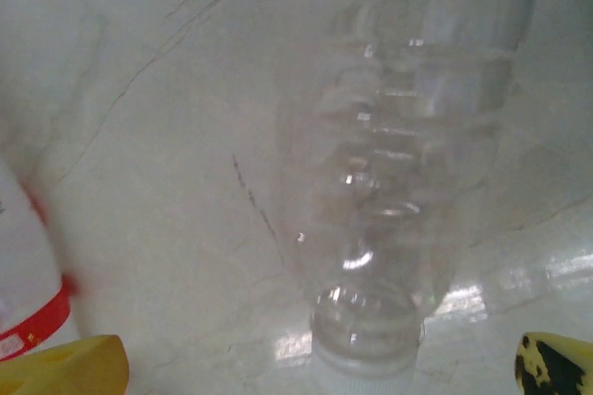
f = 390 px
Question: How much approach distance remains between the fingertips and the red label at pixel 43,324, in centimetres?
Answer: 5.7

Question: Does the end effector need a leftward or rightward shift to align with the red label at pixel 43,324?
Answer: left

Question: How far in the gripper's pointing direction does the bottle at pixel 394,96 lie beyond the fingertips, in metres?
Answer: 0.052

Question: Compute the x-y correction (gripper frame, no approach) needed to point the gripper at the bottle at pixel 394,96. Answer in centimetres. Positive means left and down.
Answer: (-2.3, -5.1)

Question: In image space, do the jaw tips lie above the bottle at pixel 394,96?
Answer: no

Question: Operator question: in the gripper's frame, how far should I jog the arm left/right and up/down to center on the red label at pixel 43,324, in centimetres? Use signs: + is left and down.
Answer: (11.7, 4.5)

